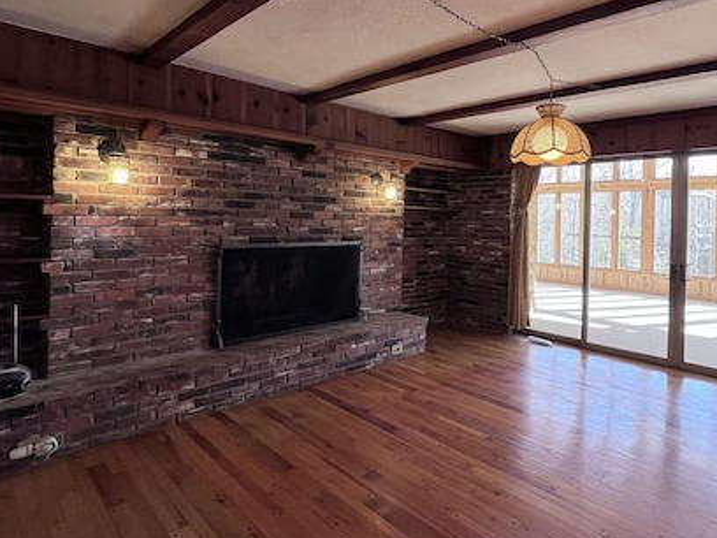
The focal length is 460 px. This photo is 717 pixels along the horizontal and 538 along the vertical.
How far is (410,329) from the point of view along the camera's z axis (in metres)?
4.96

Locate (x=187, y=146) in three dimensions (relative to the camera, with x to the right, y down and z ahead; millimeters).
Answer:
(-1323, -1008, 3931)

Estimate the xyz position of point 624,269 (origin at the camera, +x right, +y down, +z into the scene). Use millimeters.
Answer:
(4880, 15, 7792)

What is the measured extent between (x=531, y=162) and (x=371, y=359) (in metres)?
2.84

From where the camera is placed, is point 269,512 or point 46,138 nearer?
point 269,512

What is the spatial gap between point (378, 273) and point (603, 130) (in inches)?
115

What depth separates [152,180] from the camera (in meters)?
3.80

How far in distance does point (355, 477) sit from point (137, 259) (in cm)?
227

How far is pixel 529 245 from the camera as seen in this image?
5.58 m

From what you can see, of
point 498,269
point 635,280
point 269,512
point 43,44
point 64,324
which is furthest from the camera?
point 635,280

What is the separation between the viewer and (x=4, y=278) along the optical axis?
3554 mm

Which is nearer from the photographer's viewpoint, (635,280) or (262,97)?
(262,97)

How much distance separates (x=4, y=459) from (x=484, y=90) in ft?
12.9

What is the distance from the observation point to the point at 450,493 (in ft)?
8.40

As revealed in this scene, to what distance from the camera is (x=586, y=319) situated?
16.6 ft

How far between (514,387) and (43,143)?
4003 mm

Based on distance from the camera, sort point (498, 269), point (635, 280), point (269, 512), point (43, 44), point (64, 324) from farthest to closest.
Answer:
point (635, 280) > point (498, 269) > point (64, 324) > point (43, 44) > point (269, 512)

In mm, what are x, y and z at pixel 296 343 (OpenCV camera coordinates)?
(-483, 618, 4266)

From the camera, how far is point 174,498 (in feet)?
8.89

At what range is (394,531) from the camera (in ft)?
7.57

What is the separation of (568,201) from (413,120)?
434 centimetres

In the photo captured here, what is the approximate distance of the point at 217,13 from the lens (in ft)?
7.56

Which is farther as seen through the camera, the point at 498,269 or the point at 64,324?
the point at 498,269
